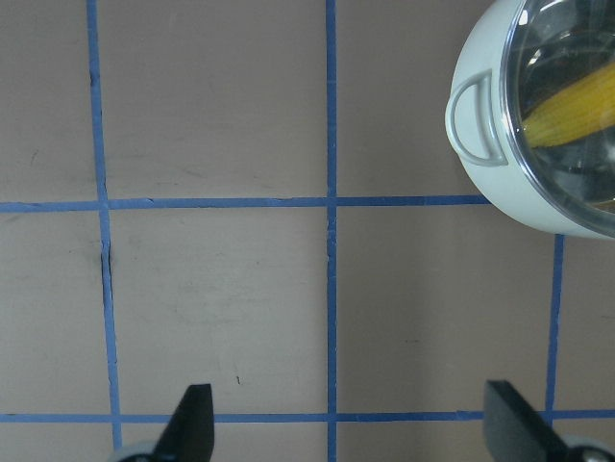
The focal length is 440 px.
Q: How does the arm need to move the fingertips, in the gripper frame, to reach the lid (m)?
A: right: 0.215; up: 0.186; forward: 0.265
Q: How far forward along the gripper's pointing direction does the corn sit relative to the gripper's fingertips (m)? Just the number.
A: 0.220
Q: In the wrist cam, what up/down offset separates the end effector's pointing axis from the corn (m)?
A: up: 0.135
